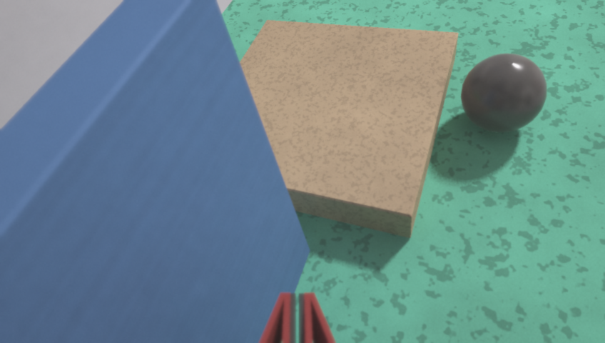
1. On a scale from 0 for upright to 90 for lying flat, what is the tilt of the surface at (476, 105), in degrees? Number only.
14
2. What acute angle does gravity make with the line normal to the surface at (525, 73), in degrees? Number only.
24
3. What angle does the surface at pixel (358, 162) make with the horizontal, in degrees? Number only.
0
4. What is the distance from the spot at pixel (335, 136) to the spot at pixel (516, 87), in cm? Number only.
9
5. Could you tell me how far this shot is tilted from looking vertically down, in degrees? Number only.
38
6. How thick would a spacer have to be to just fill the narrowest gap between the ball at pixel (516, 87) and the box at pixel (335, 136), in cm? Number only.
1
